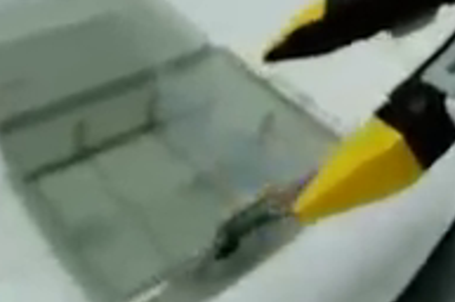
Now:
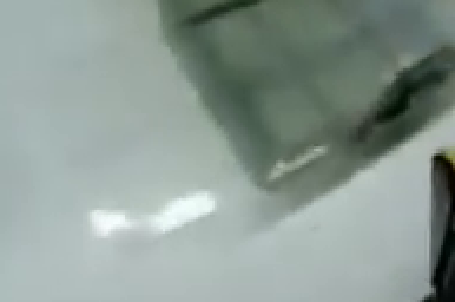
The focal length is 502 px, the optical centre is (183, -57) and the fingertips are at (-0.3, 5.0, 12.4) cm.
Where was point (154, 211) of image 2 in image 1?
out of view
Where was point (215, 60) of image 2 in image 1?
[56, 211]
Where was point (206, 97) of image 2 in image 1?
[51, 243]
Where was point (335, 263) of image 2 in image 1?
out of view
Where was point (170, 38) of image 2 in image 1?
[15, 190]
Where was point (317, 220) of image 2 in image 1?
out of view
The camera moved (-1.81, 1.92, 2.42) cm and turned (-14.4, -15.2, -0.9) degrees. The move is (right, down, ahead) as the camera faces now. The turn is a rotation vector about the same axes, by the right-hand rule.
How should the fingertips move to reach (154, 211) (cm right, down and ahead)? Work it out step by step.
Same point in image 1: out of view, so can't triangulate
Estimated depth ≈ 19.5 cm
Right of the camera ≈ -1.2 cm
Down from the camera ≈ 11.6 cm
Offset = (right, down, depth) - fingertips = (-1.2, 11.6, 19.5) - (-0.3, 5.0, 12.4) = (-0.9, 6.6, 7.1) cm
Between the fingers? no
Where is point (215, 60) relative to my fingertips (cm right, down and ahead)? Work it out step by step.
Same point in image 1: (56, 211)
Lens distortion: too large to triangulate
Estimated depth ≈ 20.6 cm
Right of the camera = (x - centre x) × depth / focal length = (215 - 183) × 20.6 / 502 = 1.3 cm
Down from the camera = (y - centre y) × depth / focal length = (60 - (-57)) × 20.6 / 502 = 4.8 cm
Offset = (right, down, depth) - fingertips = (1.3, 4.8, 20.6) - (-0.3, 5.0, 12.4) = (1.6, -0.2, 8.2) cm
Between the fingers? no
